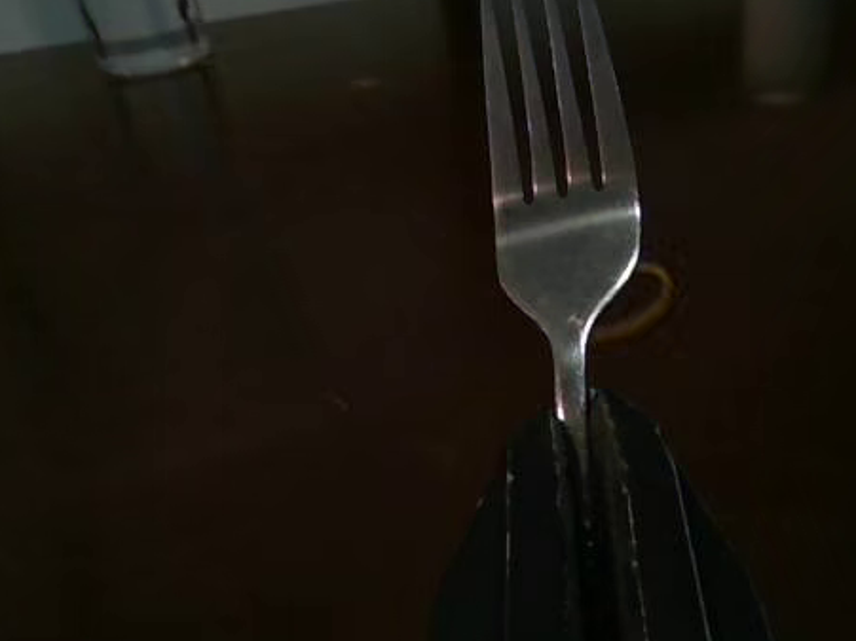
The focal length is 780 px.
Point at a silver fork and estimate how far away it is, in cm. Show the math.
Location: (568, 238)
Edge pixels: (496, 223), (638, 212)
Span in the image = sqrt((638 - 496)^2 + (223 - 212)^2) = 142 px
True span: about 2.2 cm
Depth = focal length * true span / span in the image = 780 * 2.2 / 142 = 12.1 cm
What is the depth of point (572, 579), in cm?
7.4
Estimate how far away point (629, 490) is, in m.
0.082
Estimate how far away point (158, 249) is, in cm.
29.0
